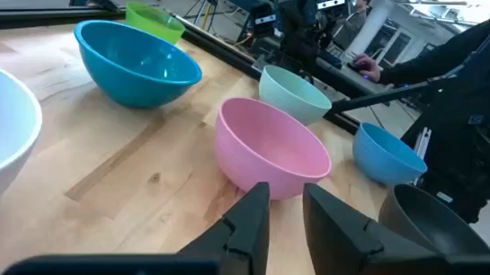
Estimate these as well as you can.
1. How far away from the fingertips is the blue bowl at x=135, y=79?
25.2 centimetres
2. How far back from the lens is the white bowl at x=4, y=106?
18.5 centimetres
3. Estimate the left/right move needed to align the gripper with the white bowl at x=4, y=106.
17.5 centimetres left
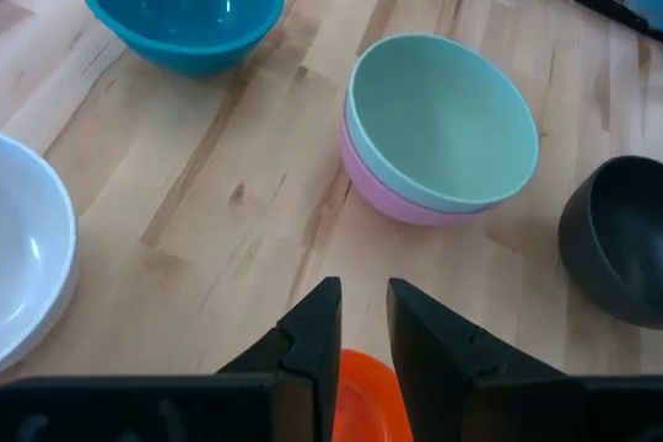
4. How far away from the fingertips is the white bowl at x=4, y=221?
26.6 centimetres
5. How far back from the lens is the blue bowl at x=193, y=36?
36.7 centimetres
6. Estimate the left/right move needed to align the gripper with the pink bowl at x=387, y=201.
3.1 centimetres right
